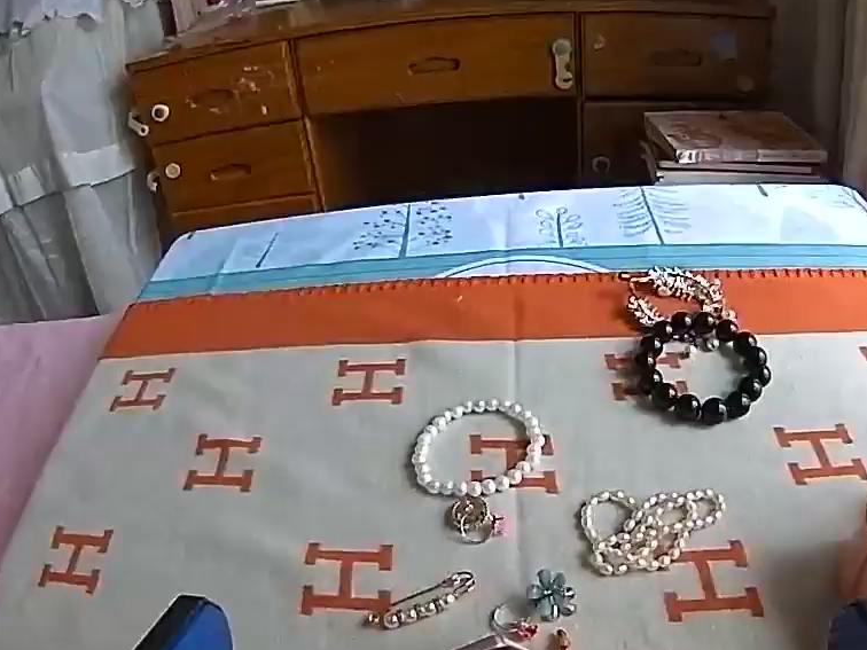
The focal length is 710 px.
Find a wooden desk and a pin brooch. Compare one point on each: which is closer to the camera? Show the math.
Wooden desk: at (436, 62), depth ≈ 110.2 cm
Pin brooch: at (418, 602), depth ≈ 31.7 cm
Comparison: 31.7 < 110.2
Closer: pin brooch
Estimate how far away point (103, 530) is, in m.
0.358
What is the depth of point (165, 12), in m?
1.230
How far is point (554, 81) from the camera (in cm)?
112.3
